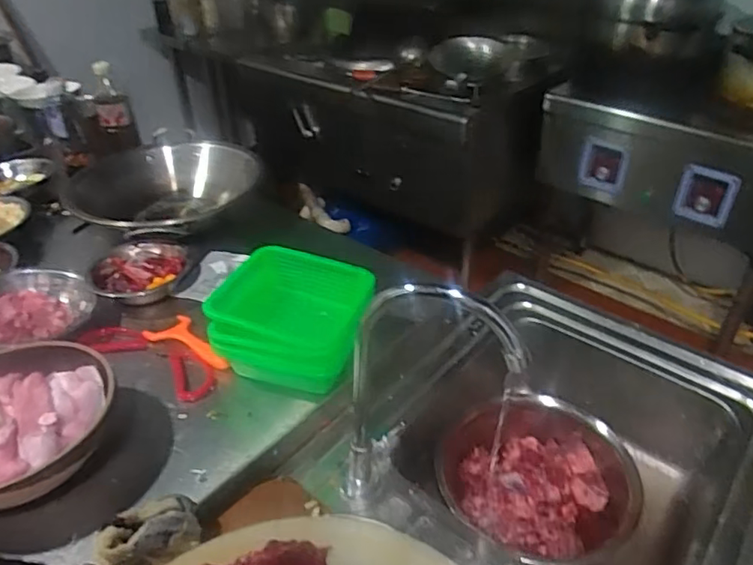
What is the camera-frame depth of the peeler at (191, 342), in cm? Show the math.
Edges: (142, 331), (229, 367)
Actual span parallel to the image plane ≈ 13.0 cm
Apparent span = √((229 − 142)² + (367 − 331)²) = 94 px
Focal length ≈ 580 px
Distance from the camera = focal length × actual span ÷ apparent span = 580 × 13.0 ÷ 94 = 80.2 cm
